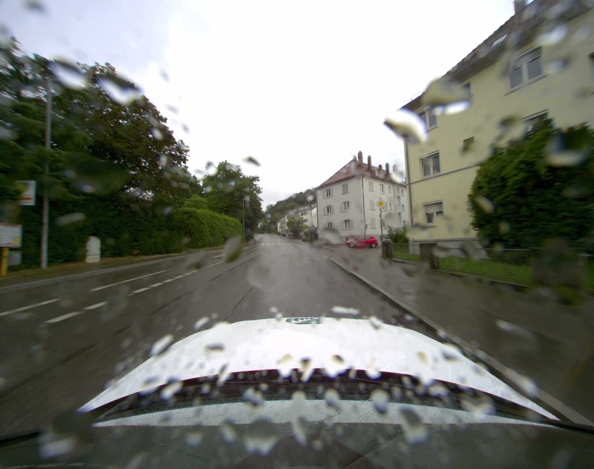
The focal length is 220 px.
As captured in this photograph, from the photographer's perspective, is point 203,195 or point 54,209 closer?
point 54,209

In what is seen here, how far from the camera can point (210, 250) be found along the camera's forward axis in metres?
21.5

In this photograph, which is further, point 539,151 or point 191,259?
point 191,259

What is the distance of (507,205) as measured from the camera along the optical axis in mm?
6723

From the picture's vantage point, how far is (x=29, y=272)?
846 cm

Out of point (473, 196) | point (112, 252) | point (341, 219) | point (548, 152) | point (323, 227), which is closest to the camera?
point (548, 152)

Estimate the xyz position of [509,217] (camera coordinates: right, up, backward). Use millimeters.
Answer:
(6401, 467, -6818)

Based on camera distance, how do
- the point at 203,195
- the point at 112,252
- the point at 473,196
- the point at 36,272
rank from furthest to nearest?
the point at 203,195, the point at 112,252, the point at 36,272, the point at 473,196

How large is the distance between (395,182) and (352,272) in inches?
1295

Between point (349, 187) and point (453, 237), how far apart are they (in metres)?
22.6

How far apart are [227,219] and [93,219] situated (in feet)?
64.8

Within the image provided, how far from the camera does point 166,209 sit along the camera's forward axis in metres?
17.4

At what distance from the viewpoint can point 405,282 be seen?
6221mm

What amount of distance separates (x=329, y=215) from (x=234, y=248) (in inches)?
648

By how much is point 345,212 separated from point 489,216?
26649 mm

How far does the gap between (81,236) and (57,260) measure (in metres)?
1.37

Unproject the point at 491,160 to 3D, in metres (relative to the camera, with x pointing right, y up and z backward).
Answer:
(6.11, 2.29, -7.14)

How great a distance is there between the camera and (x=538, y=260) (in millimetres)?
4316

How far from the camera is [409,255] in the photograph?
35.6ft

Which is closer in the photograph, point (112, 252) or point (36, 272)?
point (36, 272)

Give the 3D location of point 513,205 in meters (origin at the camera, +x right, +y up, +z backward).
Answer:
(6.60, 0.86, -6.89)

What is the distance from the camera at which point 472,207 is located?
803 cm

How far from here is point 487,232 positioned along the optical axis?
7345 millimetres
